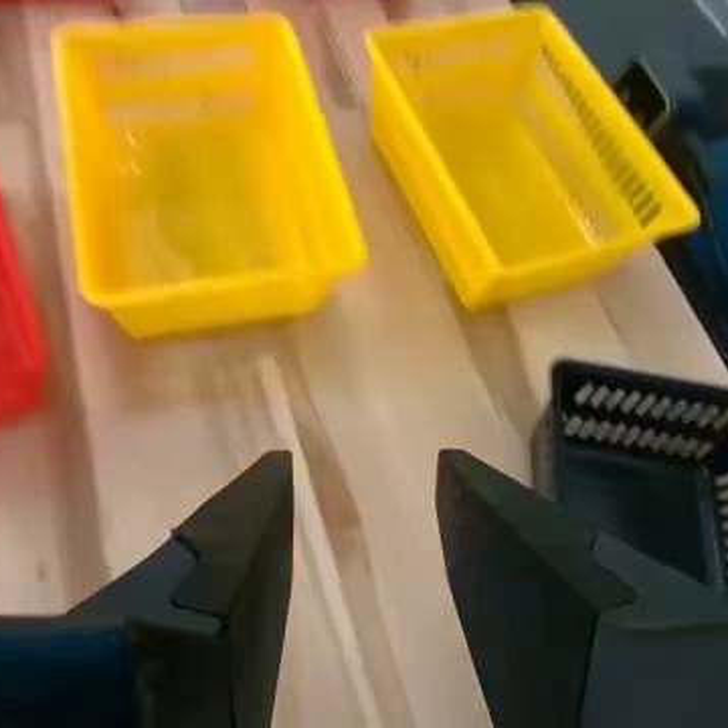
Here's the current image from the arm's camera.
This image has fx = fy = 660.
The straight-line distance between the gripper tips and the black basket seen at (676,464) is 25.5 centimetres.
